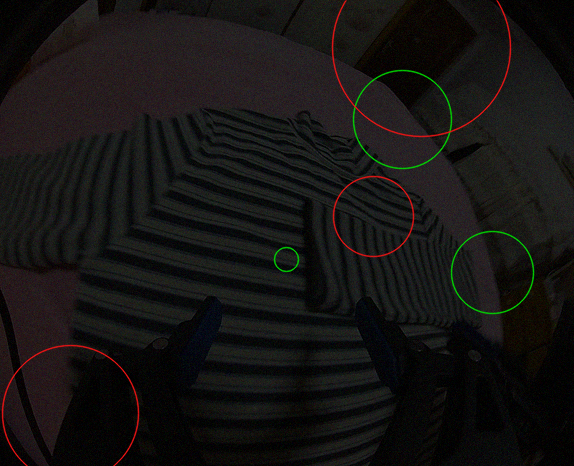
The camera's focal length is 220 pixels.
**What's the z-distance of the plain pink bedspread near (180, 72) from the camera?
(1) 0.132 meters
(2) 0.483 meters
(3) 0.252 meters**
3

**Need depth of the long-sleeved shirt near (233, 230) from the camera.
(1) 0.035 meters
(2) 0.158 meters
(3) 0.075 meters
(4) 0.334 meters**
2

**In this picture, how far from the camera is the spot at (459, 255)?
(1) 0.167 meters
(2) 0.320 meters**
2

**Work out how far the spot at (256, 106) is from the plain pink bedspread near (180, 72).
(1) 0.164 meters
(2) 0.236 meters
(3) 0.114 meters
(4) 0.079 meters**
1

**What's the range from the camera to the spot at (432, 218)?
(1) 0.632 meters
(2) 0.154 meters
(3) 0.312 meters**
3

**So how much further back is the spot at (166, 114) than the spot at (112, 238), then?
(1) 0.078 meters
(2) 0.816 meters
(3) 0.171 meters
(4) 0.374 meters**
1

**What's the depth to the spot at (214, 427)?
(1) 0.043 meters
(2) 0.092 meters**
2

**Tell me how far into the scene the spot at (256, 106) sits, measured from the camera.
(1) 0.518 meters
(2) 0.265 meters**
2

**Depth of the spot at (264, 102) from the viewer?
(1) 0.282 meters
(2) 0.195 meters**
1

